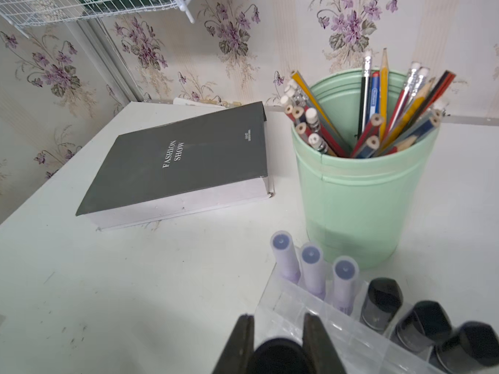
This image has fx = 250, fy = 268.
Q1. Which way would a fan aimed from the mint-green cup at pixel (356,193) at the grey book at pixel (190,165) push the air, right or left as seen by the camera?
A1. left

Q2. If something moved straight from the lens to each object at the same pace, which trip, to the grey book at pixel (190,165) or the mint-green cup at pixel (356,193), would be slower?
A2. the grey book

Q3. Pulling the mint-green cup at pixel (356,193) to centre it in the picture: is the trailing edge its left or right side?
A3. right

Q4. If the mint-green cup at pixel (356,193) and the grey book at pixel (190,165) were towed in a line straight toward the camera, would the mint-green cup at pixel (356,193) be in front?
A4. yes

